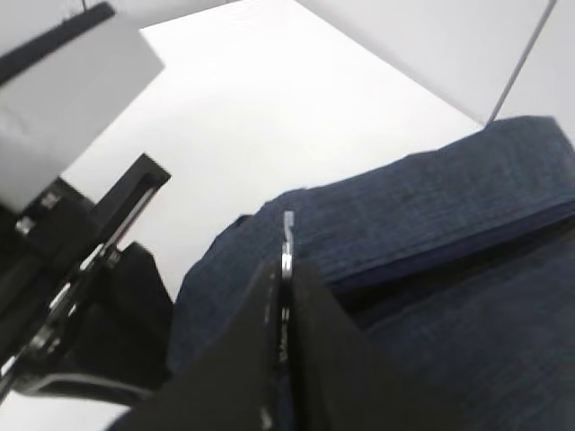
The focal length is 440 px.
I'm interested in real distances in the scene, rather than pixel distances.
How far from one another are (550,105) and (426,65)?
0.552 feet

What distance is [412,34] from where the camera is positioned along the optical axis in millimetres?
573

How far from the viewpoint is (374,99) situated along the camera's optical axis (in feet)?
1.814

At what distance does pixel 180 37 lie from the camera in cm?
65.2

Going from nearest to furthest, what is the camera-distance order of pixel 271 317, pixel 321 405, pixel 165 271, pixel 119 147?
pixel 321 405 → pixel 271 317 → pixel 165 271 → pixel 119 147

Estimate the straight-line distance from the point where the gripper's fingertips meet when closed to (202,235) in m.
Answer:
0.288

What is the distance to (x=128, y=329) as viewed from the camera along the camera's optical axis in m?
0.175

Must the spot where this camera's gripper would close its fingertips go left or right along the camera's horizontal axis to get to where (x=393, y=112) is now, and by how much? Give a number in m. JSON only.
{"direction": "right", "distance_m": 0.126}

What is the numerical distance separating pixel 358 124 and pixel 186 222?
0.234 m

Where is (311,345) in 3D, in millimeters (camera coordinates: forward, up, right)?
(79, -26, 4)

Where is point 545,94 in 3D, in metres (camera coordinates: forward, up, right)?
(0.454, 0.107, 0.262)

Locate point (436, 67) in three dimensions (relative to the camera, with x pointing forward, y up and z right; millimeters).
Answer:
(562, 167, 186)

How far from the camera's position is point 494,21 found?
1.547ft

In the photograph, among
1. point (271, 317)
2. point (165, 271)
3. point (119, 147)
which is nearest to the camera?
point (271, 317)

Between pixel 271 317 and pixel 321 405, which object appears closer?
pixel 321 405

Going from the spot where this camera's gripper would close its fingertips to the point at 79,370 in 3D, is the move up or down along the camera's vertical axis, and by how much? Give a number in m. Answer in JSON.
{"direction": "down", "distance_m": 0.037}

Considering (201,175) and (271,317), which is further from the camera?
(201,175)

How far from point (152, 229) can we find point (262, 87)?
253 mm

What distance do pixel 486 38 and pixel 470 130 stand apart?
10.1 cm

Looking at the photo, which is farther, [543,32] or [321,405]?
[543,32]

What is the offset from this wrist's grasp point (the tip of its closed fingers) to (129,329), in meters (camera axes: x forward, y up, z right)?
(0.054, -0.026, -0.062)

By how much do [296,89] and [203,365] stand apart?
1.708ft

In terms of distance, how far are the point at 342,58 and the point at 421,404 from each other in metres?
0.605

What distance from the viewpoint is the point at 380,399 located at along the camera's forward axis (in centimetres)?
6.2

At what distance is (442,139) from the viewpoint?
500 mm

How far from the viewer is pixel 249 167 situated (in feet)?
1.516

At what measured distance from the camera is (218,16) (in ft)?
2.305
